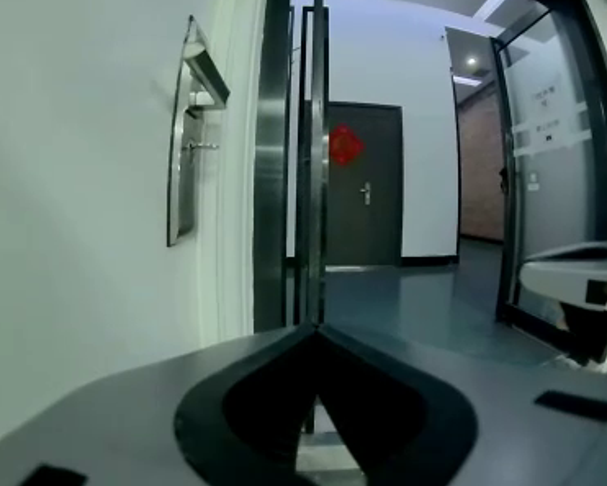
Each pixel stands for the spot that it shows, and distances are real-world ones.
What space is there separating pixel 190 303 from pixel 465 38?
5382 mm

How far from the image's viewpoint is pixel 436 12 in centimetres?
278.8

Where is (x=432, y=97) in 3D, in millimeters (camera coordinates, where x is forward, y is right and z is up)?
(3016, 1959, 2133)

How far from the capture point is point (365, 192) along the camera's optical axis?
3190 millimetres

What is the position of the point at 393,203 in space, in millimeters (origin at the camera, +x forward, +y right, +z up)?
(3204, 1227, 513)

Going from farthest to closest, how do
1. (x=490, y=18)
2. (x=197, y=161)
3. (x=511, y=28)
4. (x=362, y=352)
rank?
(x=490, y=18) > (x=511, y=28) > (x=197, y=161) > (x=362, y=352)

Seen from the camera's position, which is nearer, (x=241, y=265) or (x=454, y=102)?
(x=241, y=265)

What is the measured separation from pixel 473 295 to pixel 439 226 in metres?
1.38

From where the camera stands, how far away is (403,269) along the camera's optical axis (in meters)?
3.17

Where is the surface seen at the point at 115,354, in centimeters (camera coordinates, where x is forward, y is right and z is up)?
(19.3, -17.1, -10.8)

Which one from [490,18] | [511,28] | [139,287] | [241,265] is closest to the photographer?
[139,287]

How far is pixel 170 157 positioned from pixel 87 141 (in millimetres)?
145

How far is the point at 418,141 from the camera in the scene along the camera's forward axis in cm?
310.0

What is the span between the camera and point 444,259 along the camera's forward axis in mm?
3296

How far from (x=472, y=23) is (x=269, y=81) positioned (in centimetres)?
504.9

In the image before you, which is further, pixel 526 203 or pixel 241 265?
pixel 526 203

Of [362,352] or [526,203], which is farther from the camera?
[526,203]

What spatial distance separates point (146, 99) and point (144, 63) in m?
0.04

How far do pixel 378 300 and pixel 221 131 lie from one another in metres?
2.15

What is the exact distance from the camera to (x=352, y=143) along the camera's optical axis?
3114mm

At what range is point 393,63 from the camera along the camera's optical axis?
2948 millimetres

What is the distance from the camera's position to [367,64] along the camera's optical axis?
9.695 ft

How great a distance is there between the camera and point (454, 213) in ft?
10.56
